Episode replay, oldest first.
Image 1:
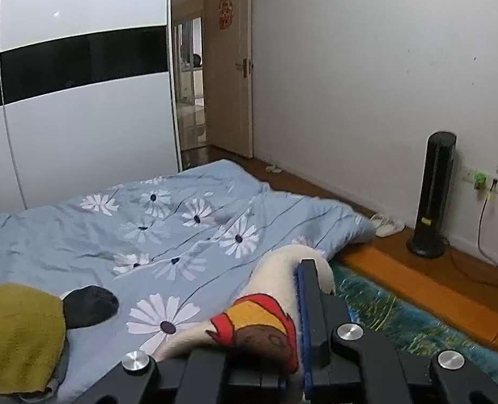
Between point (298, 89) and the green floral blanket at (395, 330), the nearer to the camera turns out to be the green floral blanket at (395, 330).
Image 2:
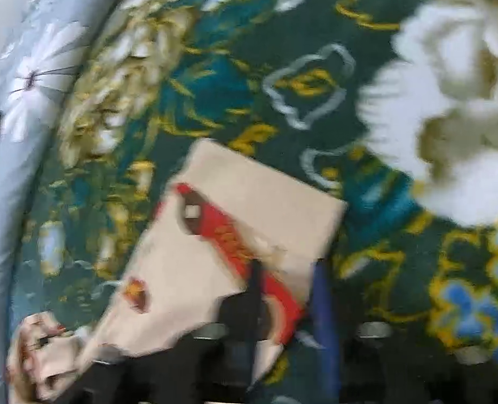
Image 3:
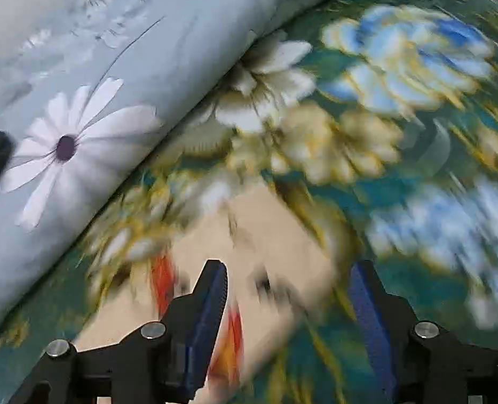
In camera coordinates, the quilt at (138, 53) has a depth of 1 ft.
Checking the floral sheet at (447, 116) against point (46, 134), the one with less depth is the floral sheet at (447, 116).
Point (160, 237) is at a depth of 1 ft.
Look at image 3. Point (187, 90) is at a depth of 1 ft.
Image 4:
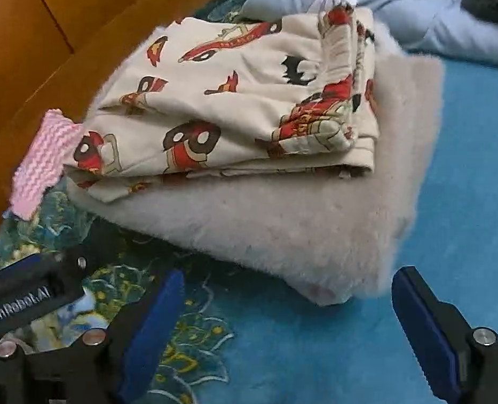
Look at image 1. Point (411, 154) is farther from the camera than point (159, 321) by 4 ft.
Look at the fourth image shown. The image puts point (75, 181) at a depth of 1 ft.
